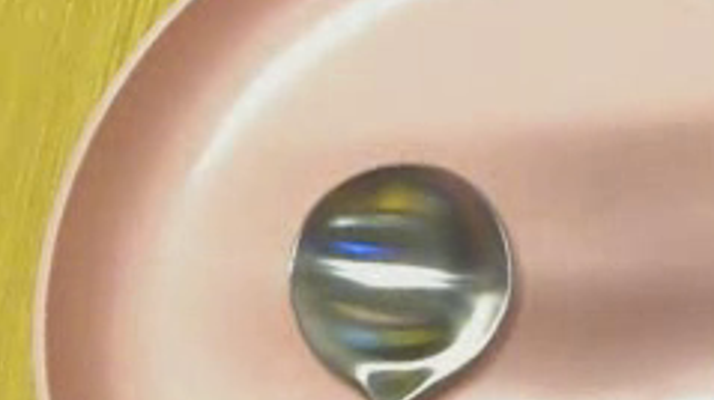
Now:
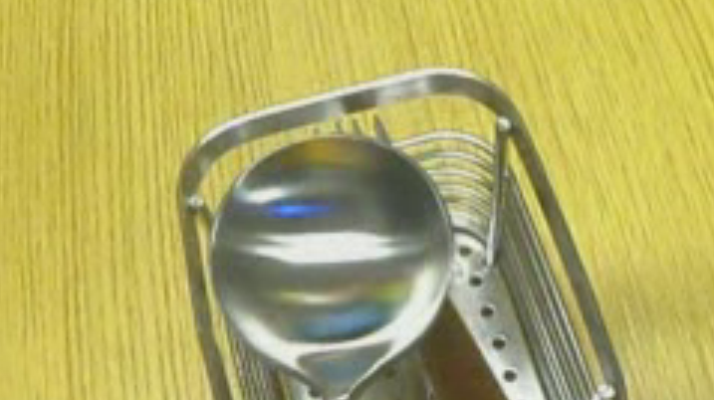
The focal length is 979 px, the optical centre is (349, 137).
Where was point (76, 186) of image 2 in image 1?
out of view
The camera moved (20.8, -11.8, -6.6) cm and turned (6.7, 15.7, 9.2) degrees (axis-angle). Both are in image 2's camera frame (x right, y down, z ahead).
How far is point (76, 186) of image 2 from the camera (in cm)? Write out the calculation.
Match in image 1: out of view, so can't triangulate
Depth: about 32.2 cm
